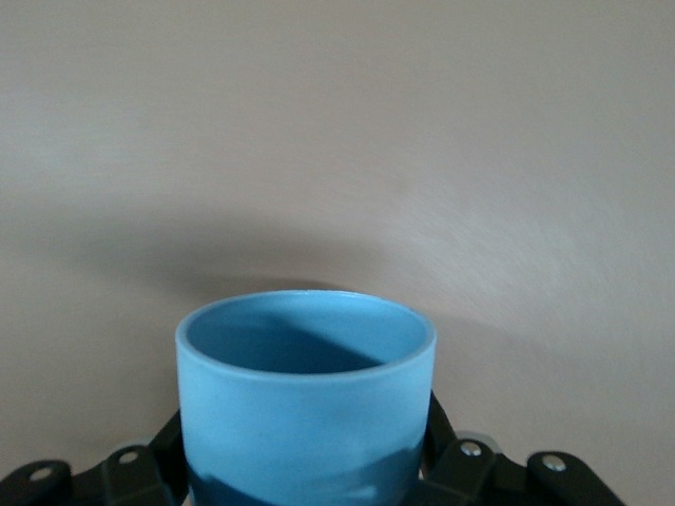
Query: Determine whether the cup located at (307, 412) is positioned farther from the camera than pixel (245, 17).
[1] Yes
[2] No
Result: 2
Query: Need to know how much deeper pixel (267, 78) is than pixel (306, 410).
[1] 11 cm
[2] 20 cm
[3] 6 cm
[4] 3 cm
Result: 1
Query: For this image, is the camera closer to pixel (375, 244) or not, when compared with pixel (554, 466)?
[1] Yes
[2] No
Result: 2
Query: How distant is pixel (306, 410) from pixel (375, 244)?
[1] 8 cm
[2] 5 cm
[3] 12 cm
Result: 3
Query: Camera-to-pixel (420, 176) range?
[1] 88 cm
[2] 20 cm
[3] 185 cm
[4] 42 cm
Result: 2
Query: What is the depth value of pixel (198, 71)?
[1] 21 cm
[2] 11 cm
Result: 1
Query: Based on this photo, what's the distance between the cup located at (307, 412) and pixel (420, 176)?
[1] 14 cm
[2] 30 cm
Result: 1
